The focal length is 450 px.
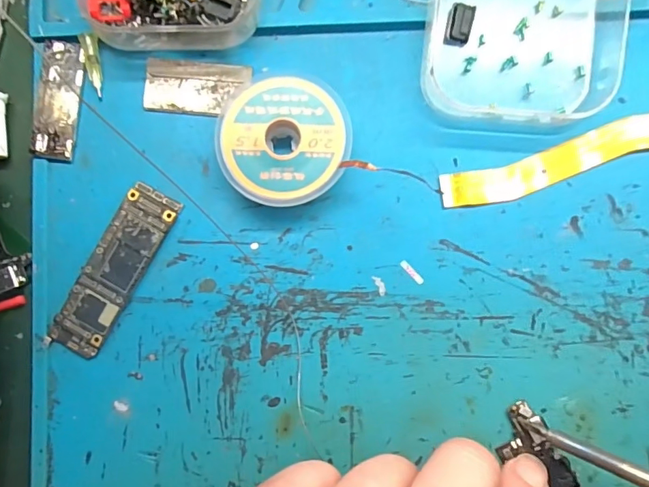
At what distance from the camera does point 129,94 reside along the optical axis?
0.17m

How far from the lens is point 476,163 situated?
6.93 inches

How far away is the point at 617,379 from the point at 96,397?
185mm

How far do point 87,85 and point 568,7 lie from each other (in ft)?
0.57

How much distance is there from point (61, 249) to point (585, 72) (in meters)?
0.20

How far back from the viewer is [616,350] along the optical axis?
17.2 cm

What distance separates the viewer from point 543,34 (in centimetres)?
18.0

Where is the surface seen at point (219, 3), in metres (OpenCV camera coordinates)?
(-0.038, -0.085, 0.165)

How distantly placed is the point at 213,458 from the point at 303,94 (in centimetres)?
13.1

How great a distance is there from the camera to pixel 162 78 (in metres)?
0.17

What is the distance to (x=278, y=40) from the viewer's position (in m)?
0.17

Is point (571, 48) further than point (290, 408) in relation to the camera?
Yes

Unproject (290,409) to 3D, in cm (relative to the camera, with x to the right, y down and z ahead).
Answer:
(-1.2, 5.9, 15.8)

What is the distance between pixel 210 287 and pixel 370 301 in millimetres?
58

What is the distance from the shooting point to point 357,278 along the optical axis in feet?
0.55

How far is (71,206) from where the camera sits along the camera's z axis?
0.16 metres

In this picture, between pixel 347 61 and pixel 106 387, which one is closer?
pixel 106 387

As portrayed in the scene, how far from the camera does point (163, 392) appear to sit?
0.15 meters

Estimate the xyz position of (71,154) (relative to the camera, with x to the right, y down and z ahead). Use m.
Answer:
(-0.093, -0.033, 0.160)

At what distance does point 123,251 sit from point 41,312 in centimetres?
3.8
